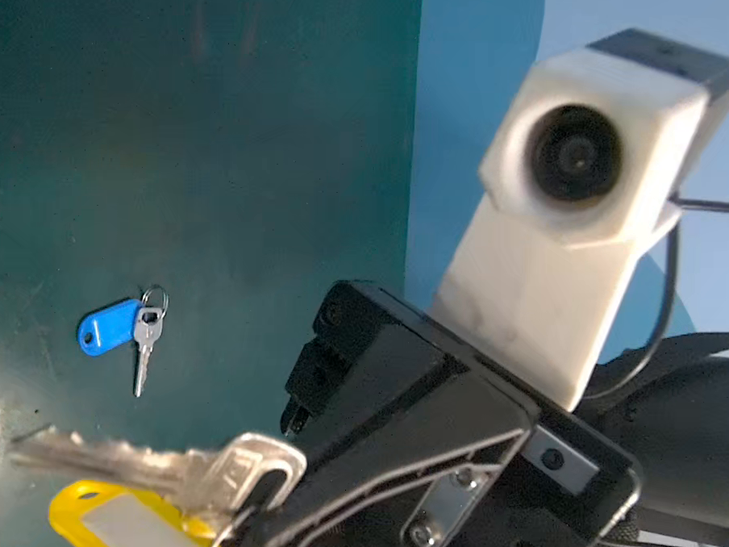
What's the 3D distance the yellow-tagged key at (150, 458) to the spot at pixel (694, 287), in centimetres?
63.7cm
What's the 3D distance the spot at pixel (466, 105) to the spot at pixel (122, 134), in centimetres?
44.0cm
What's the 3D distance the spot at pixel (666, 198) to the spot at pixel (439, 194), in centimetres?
52.3cm
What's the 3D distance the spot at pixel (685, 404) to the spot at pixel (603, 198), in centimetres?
12.8cm
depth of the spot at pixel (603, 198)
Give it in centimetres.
13.0cm
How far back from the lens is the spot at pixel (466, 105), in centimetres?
64.9cm
